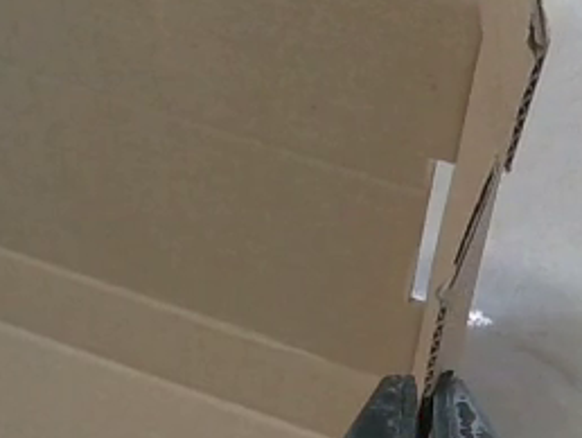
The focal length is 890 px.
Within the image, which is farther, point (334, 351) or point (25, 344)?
point (25, 344)

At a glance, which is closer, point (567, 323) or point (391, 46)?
point (391, 46)

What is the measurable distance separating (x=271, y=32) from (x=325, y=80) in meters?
0.014

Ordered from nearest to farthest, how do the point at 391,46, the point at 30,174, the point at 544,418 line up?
the point at 391,46 < the point at 30,174 < the point at 544,418

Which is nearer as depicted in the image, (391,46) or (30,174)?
(391,46)

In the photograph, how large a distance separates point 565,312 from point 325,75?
142mm

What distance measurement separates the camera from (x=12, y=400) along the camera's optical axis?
284mm

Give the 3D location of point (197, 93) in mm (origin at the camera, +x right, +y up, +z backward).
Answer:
(-20, 27, -201)

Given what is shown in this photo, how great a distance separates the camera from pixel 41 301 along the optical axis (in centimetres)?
27.4

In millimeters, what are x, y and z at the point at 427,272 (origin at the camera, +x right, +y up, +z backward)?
(33, -13, -214)

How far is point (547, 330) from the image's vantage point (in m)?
0.285

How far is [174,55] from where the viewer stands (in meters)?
0.196

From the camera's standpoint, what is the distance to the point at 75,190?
23.9cm

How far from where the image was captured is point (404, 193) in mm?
199

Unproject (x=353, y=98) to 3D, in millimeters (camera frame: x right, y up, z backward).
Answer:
(13, 25, -185)

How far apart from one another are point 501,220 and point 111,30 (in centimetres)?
16.3

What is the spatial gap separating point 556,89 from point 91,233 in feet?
0.558

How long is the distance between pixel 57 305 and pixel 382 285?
0.104 meters

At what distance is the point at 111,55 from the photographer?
0.202 metres

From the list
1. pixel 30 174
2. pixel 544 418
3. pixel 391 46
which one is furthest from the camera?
pixel 544 418

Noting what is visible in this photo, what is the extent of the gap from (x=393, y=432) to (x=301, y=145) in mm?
99

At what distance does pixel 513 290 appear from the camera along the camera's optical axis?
0.975 ft

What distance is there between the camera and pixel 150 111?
21.0 centimetres
